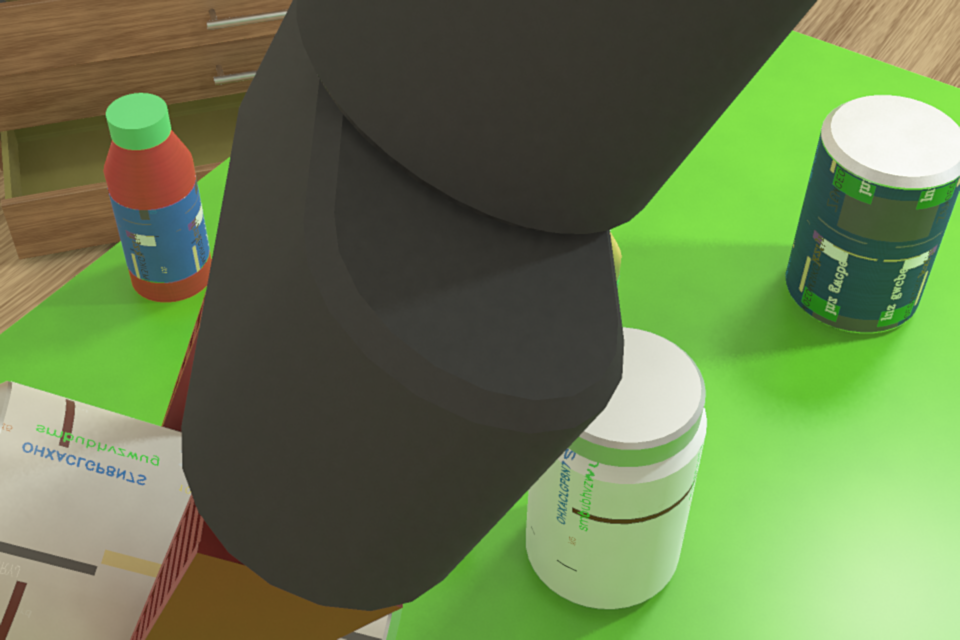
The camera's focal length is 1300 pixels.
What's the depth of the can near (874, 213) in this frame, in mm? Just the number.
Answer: 644
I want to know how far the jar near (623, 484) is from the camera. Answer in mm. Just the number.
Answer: 513
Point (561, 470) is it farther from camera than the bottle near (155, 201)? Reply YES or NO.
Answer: NO
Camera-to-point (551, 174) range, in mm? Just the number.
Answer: 195
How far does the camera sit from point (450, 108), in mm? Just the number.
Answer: 189
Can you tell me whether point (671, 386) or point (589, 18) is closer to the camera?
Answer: point (589, 18)
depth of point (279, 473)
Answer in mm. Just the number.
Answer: 196
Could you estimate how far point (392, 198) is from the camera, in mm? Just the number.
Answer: 196
